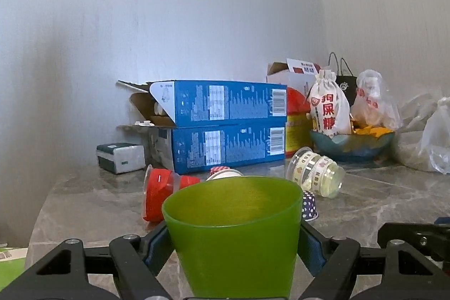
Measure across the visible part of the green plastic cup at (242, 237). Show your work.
True size ≈ 5.9 cm
Edges: (171, 237), (298, 237)
Size in the image = 298 - 171 = 127 px
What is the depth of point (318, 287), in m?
0.067
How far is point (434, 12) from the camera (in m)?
0.659
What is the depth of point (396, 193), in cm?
39.0
